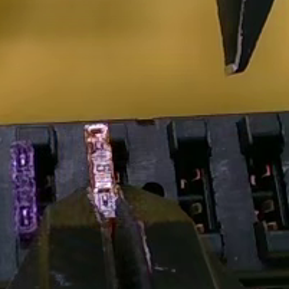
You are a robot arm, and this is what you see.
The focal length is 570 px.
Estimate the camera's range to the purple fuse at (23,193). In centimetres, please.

Approximately 11.3 cm.

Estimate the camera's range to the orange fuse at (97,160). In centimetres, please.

Approximately 11.1 cm.

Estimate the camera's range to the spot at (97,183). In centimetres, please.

Approximately 10.5 cm.

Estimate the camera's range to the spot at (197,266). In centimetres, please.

Approximately 7.3 cm.

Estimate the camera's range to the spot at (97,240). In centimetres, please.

Approximately 7.6 cm.

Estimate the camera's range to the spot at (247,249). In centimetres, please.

Approximately 11.7 cm.

